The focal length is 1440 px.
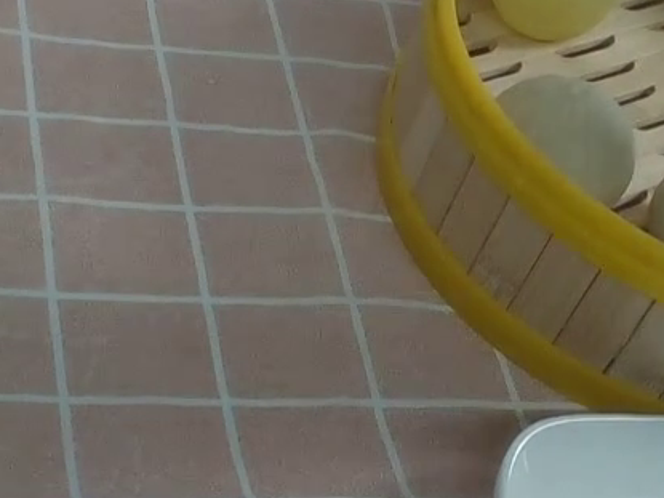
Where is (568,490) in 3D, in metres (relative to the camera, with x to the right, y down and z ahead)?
(0.069, 0.070, 0.421)

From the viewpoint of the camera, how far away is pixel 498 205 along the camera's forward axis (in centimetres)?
45.0

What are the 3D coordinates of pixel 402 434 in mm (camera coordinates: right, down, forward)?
(21, 55, 425)

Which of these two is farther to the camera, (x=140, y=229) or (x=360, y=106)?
(x=360, y=106)

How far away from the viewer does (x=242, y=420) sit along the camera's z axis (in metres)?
0.410

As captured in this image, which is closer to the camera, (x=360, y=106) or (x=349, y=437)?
(x=349, y=437)

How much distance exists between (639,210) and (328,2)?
0.148 metres

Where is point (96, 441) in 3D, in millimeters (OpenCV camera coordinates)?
(-64, 52, 389)

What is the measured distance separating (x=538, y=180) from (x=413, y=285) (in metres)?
0.057

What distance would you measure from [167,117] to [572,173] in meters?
0.135

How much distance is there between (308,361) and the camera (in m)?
0.433

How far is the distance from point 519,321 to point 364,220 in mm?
62

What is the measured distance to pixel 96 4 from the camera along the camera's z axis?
51.6cm

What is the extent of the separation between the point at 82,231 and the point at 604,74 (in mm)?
211

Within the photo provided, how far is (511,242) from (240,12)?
5.96 inches

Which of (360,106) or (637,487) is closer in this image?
(637,487)

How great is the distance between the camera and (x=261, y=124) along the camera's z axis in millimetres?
500

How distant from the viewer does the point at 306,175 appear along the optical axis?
49.0cm

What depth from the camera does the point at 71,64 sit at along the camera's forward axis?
1.610 ft

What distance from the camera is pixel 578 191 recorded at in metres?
0.438

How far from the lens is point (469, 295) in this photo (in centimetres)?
46.4
